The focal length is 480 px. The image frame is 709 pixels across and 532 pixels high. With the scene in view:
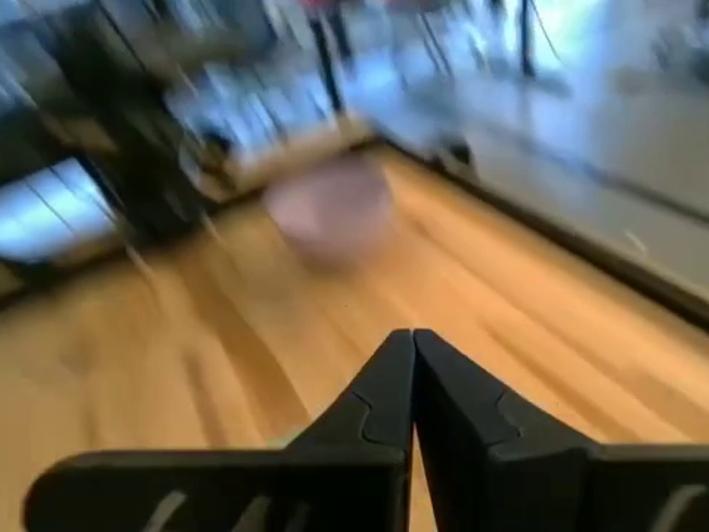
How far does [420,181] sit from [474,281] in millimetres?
239

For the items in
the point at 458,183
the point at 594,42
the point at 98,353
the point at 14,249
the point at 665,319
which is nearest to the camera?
the point at 665,319

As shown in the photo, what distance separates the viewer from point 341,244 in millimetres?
614

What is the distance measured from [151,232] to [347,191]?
0.939ft

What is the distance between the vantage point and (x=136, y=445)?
0.434 meters

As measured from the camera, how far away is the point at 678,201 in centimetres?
203.6

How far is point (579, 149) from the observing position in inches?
99.11

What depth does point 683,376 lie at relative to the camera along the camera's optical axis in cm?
37.6

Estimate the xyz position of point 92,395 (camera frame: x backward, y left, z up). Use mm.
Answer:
(-495, 267, -132)

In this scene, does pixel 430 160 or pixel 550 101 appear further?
pixel 550 101

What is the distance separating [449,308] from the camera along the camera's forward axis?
49.0 centimetres

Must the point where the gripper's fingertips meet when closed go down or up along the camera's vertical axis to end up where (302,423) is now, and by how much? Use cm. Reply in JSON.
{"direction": "down", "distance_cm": 11.8}

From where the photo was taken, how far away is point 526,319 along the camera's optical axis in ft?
1.498

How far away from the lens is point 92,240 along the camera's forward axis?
71.7 centimetres

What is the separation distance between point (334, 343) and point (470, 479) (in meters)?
0.423

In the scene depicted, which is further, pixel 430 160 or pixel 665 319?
pixel 430 160

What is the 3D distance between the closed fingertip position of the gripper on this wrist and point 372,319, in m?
0.392

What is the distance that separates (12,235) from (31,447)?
44.8 centimetres

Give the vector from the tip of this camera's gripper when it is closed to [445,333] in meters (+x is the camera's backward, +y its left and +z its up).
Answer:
(-0.356, -0.075, -0.047)

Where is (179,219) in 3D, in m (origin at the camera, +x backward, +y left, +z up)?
(-0.692, 0.249, 0.067)

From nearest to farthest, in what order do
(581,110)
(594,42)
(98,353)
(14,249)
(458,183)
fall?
(98,353) < (458,183) < (14,249) < (581,110) < (594,42)

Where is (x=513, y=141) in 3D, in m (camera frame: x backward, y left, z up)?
(-2.752, -0.925, 0.726)

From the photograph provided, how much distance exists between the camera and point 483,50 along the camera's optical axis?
11.621ft

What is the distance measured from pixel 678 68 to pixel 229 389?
11.907 ft

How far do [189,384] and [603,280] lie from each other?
427 millimetres

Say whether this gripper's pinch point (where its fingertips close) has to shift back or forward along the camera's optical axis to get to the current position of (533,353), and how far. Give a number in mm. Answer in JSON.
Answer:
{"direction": "forward", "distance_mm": 315}

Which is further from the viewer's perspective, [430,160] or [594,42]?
[594,42]
